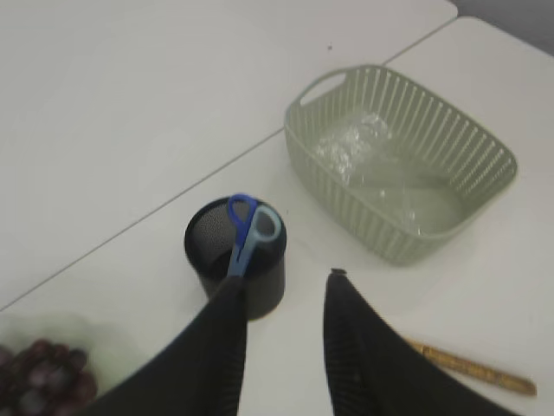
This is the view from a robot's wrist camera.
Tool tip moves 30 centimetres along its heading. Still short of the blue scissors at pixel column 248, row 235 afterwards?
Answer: no
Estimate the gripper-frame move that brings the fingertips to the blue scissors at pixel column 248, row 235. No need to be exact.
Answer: The gripper should go 0.03 metres to the left, 0.09 metres down and 0.21 metres forward.
